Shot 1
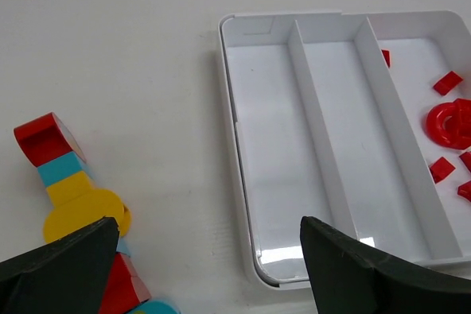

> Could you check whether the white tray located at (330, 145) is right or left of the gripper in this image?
right
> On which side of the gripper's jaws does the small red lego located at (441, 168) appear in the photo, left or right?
right
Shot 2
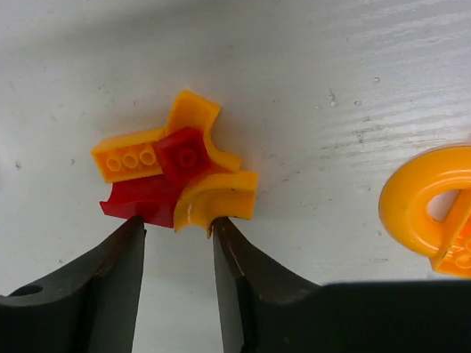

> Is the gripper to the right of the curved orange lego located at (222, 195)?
no
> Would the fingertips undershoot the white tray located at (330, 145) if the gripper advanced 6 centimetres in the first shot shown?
yes
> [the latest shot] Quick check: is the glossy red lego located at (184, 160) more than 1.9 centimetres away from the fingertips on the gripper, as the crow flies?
yes
